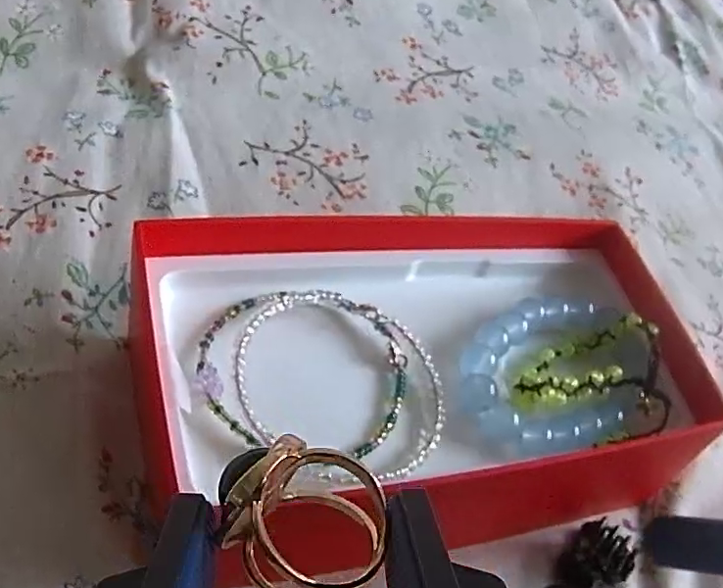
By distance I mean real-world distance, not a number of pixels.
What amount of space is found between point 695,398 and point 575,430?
0.051 metres

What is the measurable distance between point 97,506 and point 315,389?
7.4cm

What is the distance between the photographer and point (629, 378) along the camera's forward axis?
23.2cm

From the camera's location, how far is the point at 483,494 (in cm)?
18.7

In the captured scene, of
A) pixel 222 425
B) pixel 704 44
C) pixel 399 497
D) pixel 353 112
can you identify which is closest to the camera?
pixel 399 497

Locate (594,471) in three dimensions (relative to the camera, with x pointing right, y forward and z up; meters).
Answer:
(0.069, 0.201, -0.052)

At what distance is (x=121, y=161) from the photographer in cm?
28.3

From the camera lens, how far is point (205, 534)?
0.103 m

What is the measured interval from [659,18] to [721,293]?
0.237 metres

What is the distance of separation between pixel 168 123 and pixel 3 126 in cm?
7.4

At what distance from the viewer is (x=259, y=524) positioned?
11.4cm

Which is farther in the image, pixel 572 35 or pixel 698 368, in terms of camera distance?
pixel 572 35

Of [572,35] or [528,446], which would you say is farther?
[572,35]

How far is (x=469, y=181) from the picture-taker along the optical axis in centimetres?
33.5

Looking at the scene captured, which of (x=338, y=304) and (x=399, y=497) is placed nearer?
(x=399, y=497)

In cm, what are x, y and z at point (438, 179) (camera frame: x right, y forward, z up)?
(3.6, 33.1, 5.3)

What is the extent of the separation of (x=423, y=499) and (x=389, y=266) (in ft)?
0.432

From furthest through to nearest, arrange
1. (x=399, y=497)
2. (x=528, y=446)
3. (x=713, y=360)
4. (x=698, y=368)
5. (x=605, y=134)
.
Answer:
(x=605, y=134), (x=713, y=360), (x=698, y=368), (x=528, y=446), (x=399, y=497)

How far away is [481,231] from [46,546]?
17.4 centimetres

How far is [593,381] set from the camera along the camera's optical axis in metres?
0.223

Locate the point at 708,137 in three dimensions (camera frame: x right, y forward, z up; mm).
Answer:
(225, 420, 101)

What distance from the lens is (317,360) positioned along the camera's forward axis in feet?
0.701

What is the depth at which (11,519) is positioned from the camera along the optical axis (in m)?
0.184
